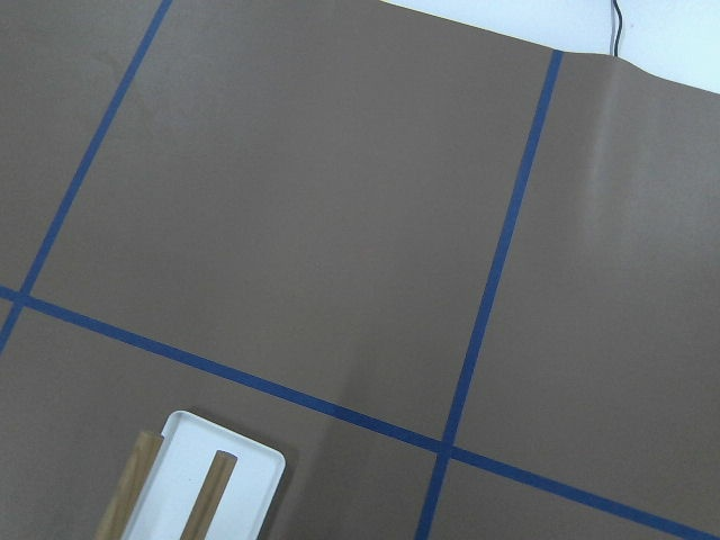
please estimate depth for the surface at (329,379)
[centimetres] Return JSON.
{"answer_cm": 45.2}

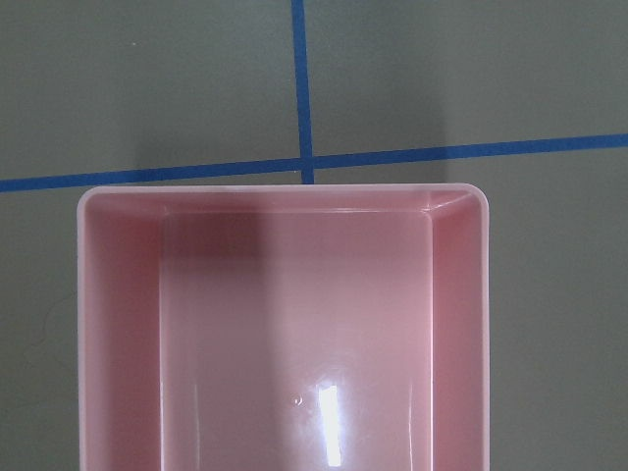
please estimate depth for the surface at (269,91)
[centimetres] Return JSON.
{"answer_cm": 36.9}

